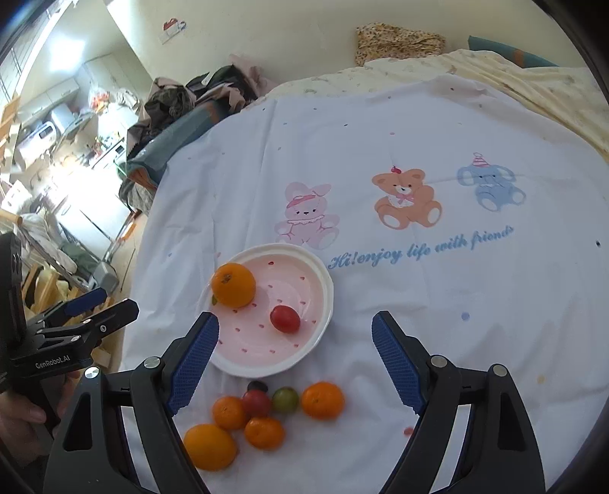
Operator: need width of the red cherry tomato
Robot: About 39 mm.
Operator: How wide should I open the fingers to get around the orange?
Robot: About 66 mm.
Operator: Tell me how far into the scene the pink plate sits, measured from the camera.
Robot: About 295 mm.
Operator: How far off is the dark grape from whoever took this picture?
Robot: About 241 mm.
